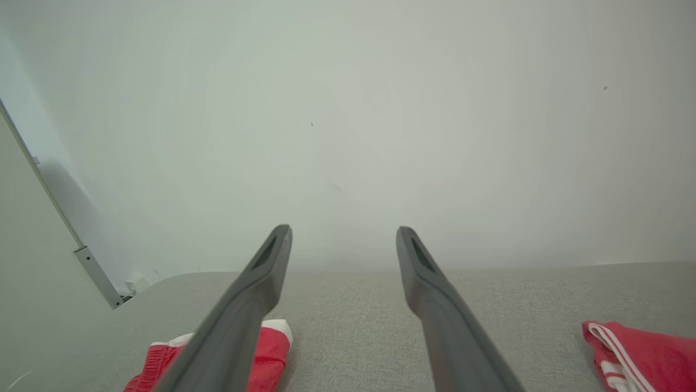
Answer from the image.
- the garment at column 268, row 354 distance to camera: 10.0 inches
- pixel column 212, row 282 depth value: 20.9 inches
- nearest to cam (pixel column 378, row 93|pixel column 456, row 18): pixel column 456, row 18
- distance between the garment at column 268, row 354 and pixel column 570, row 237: 23.8 inches
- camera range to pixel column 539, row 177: 20.0 inches
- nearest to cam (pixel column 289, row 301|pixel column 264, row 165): pixel column 289, row 301
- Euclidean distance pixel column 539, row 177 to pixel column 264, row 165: 23.9 inches
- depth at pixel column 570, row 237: 21.0 inches
